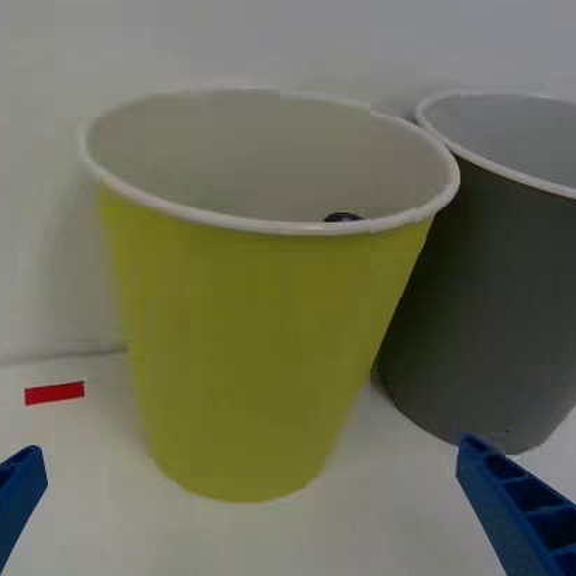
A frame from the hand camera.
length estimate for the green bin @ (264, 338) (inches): 10
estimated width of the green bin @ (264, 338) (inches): 7
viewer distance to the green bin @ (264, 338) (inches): 11
